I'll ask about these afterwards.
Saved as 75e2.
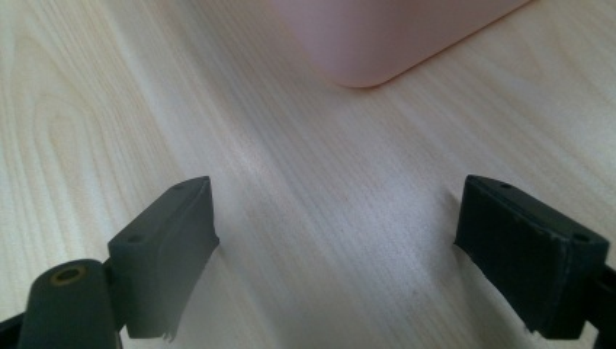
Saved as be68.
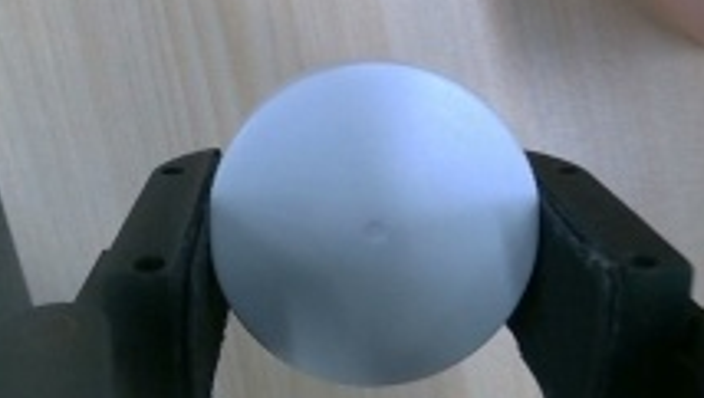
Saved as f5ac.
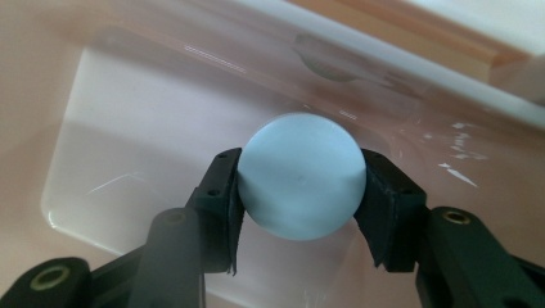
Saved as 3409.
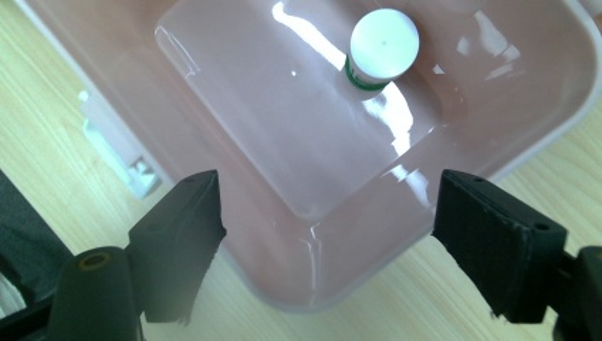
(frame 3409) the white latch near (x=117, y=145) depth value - 12 cm
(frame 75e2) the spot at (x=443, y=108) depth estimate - 12 cm
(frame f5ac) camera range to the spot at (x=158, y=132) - 18 cm
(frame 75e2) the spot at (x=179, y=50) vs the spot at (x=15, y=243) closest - the spot at (x=15, y=243)
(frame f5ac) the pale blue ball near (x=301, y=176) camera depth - 9 cm
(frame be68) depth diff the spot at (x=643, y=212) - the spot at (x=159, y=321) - 11 cm
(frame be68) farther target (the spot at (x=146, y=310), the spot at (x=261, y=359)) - the spot at (x=261, y=359)
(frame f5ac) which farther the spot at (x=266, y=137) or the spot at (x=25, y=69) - the spot at (x=25, y=69)
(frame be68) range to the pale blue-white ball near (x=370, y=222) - 9 cm
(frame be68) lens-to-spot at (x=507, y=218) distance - 9 cm
